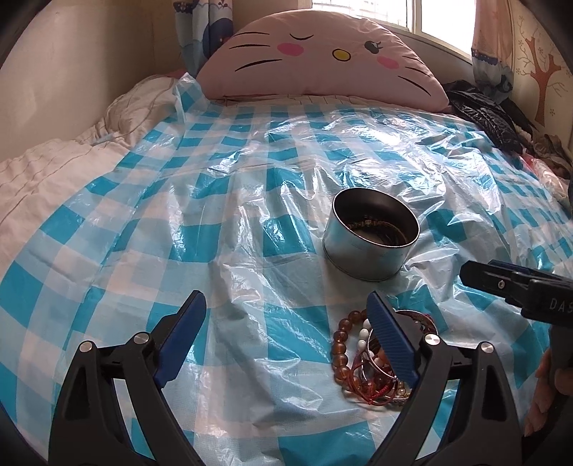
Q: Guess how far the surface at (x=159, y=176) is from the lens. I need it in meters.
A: 0.329 m
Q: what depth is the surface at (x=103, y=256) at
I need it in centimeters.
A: 18.7 cm
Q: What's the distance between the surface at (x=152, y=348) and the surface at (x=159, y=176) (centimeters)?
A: 34.5 cm
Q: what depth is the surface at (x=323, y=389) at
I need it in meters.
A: 0.115 m
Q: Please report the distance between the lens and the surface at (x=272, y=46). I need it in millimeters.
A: 604 mm
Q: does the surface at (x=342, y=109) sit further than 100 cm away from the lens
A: no
